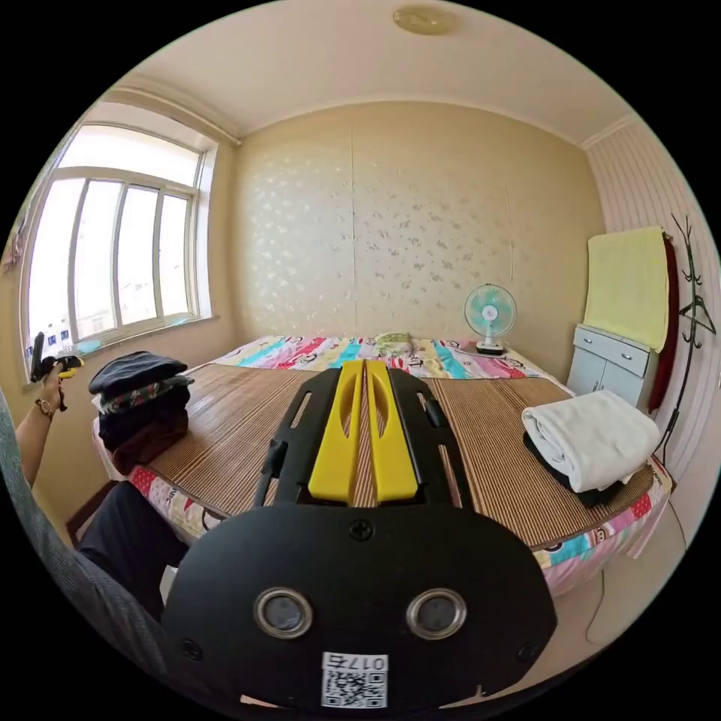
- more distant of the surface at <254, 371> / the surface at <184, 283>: The surface at <184, 283>
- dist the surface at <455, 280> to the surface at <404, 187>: 95 cm
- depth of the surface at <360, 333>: 192 cm
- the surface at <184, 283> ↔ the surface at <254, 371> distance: 152 cm
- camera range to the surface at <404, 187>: 142 cm
